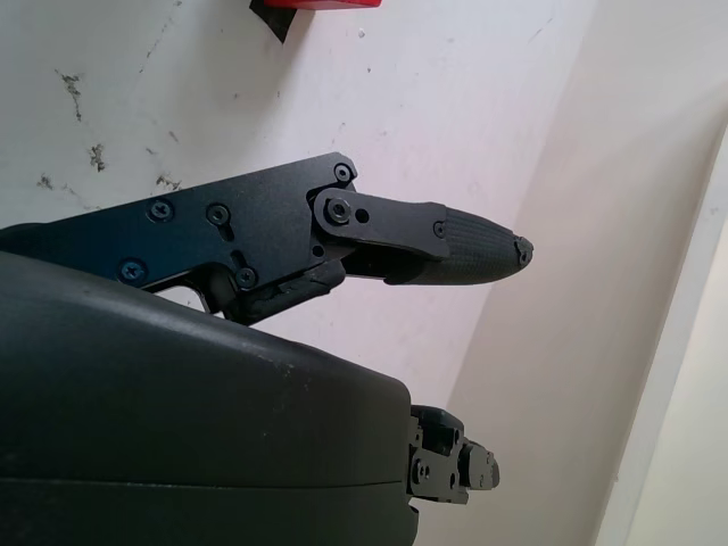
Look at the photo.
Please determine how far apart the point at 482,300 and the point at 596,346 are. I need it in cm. 15.8 centimetres or so.
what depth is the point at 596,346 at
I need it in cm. It's roughly 58.5 centimetres from the lens.
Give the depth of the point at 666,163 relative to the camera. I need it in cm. Roughly 62.5 centimetres from the viewpoint.
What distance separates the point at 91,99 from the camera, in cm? The point at 91,99 sits about 19.0 centimetres away.
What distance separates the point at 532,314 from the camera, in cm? That's 62.3 centimetres.
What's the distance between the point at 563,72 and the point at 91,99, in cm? Just about 74.0 centimetres.
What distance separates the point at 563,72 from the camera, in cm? Approximately 73.1 centimetres.
